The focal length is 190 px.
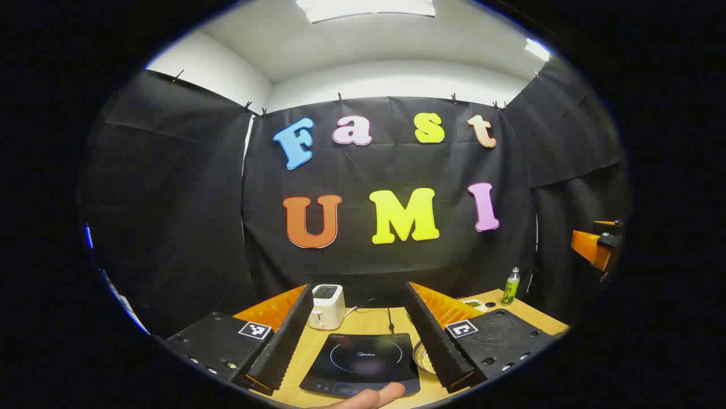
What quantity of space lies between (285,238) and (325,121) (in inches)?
31.86

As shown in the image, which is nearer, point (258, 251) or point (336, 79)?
point (258, 251)

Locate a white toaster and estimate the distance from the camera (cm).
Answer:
[325, 307], 52.8 cm

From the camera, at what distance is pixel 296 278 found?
0.842 m

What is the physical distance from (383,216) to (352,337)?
0.634m

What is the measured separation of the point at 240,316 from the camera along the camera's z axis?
0.241 ft

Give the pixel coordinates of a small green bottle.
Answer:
[511, 285]

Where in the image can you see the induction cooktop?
(363, 360)

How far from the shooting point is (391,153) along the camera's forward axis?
37.02 inches

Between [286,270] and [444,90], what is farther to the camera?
[444,90]

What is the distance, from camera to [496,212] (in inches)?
31.57

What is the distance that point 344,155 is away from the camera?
0.943 m

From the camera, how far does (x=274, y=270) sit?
0.848 metres

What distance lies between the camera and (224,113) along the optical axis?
0.714 meters

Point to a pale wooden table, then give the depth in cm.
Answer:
(368, 321), 61.7 cm

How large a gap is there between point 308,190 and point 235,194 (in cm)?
43.5

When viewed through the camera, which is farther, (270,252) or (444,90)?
(444,90)

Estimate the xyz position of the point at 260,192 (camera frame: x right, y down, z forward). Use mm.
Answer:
(-576, -92, 918)

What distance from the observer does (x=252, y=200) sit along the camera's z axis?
91.0 cm

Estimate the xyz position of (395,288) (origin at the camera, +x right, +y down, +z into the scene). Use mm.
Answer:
(174, 463, 818)

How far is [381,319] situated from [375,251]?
37.5 centimetres
